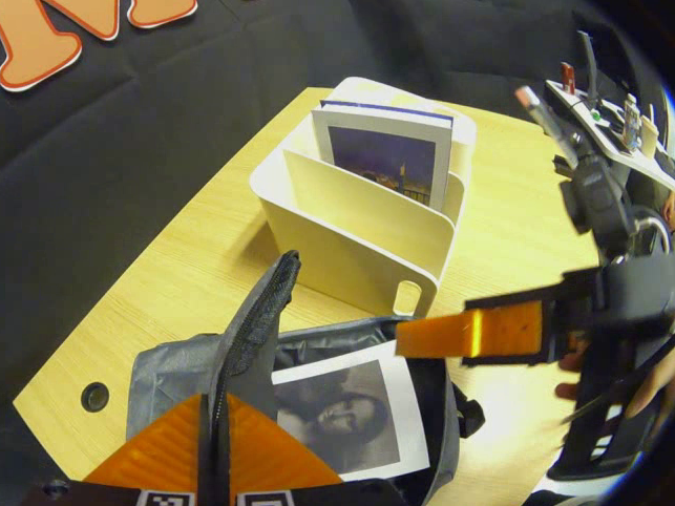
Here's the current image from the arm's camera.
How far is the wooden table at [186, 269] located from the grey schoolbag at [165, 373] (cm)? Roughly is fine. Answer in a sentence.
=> The Euclidean distance from the wooden table at [186, 269] to the grey schoolbag at [165, 373] measures 23 cm.
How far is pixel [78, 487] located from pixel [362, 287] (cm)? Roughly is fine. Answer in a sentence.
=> The Euclidean distance from pixel [78, 487] to pixel [362, 287] measures 40 cm.
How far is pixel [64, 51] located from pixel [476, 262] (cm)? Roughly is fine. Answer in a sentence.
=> The Euclidean distance from pixel [64, 51] to pixel [476, 262] measures 65 cm.
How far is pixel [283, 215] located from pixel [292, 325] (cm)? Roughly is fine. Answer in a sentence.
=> The Euclidean distance from pixel [283, 215] to pixel [292, 325] measures 20 cm.
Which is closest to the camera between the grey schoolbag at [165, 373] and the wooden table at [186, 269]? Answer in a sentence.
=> Weighing the grey schoolbag at [165, 373] against the wooden table at [186, 269] for camera distance, the nearer is the grey schoolbag.
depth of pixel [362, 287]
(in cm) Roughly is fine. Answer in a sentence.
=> Seen from the camera, pixel [362, 287] lies at a depth of 43 cm.
